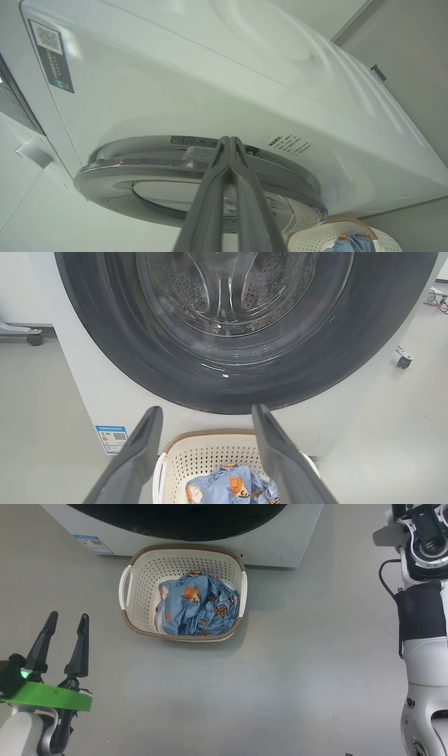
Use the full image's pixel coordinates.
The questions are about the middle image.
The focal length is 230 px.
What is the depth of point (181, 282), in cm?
35.5
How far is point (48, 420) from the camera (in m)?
0.686
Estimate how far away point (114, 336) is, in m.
0.346
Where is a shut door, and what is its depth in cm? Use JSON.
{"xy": [91, 302], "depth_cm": 31.5}
